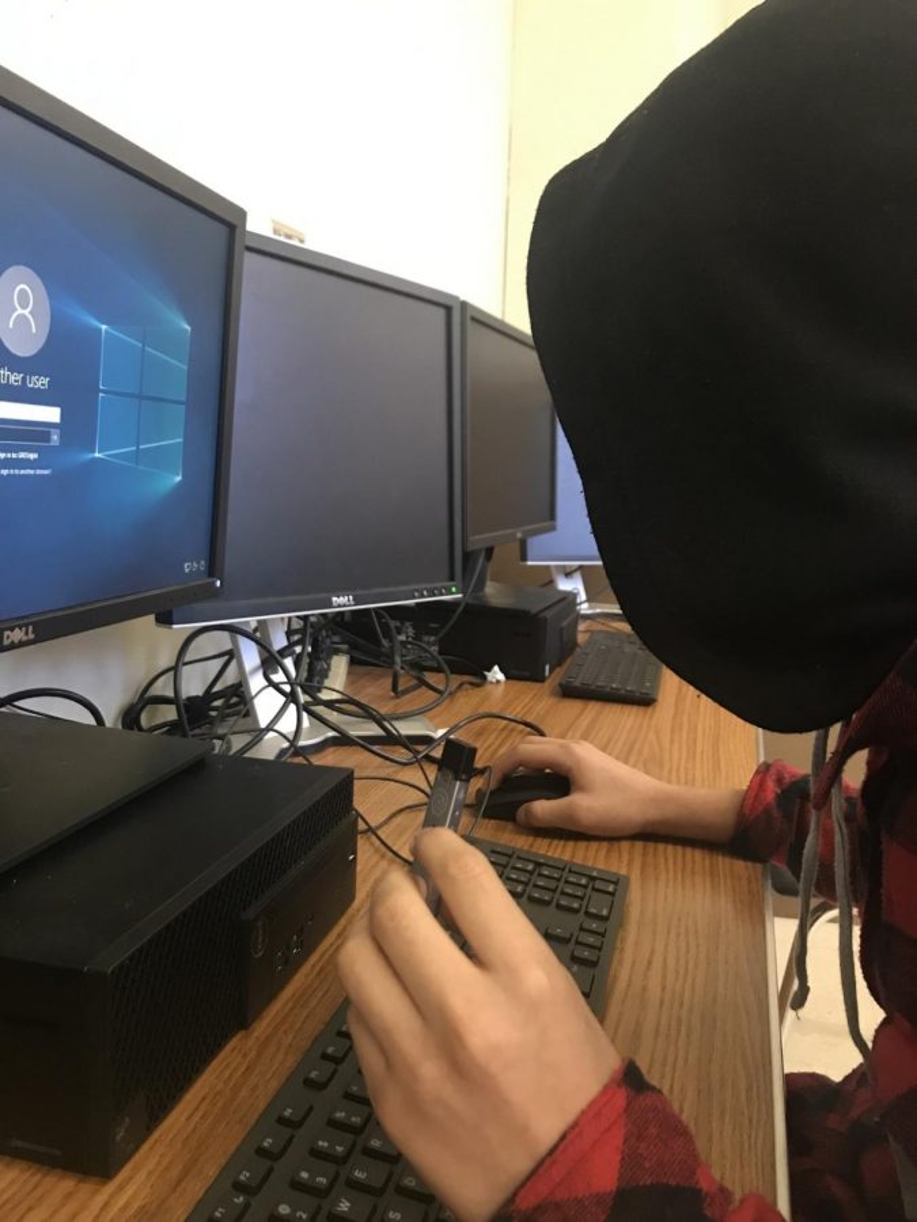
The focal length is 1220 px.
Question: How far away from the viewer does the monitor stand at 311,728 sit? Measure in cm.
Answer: ~108.3 centimetres

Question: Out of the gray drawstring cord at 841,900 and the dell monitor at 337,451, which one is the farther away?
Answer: the dell monitor

